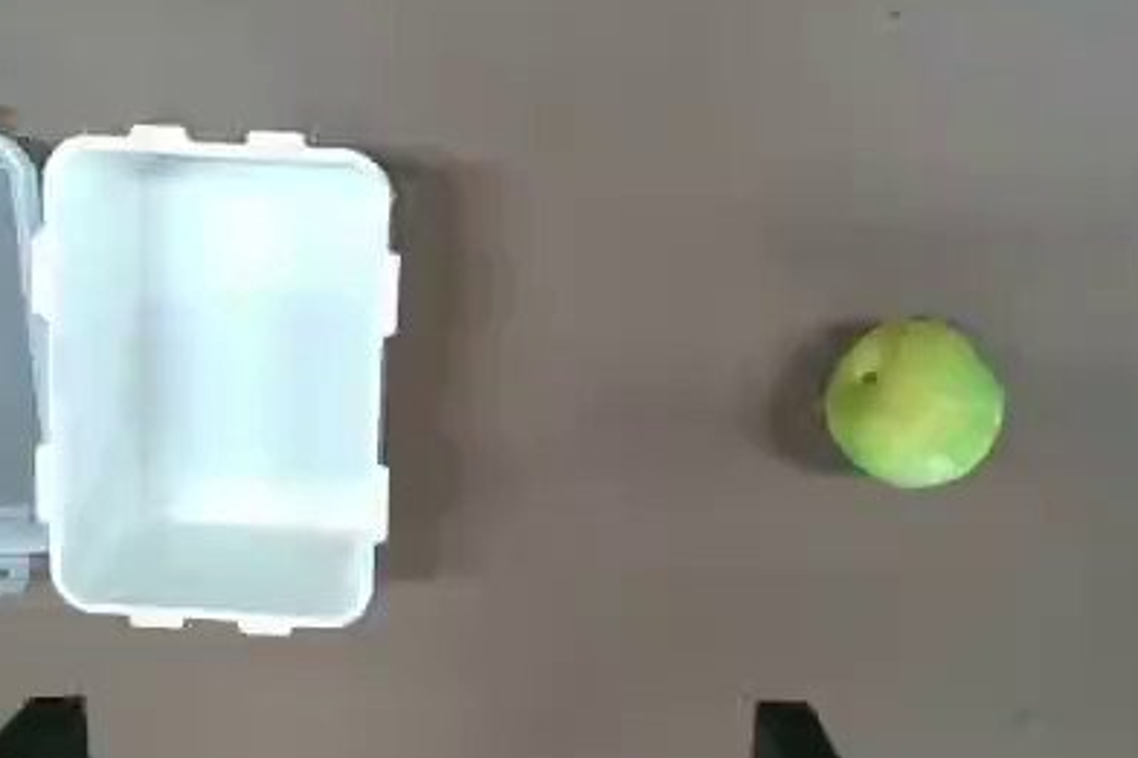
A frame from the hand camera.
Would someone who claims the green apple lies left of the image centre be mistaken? yes
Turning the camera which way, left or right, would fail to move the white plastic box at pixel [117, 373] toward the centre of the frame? right
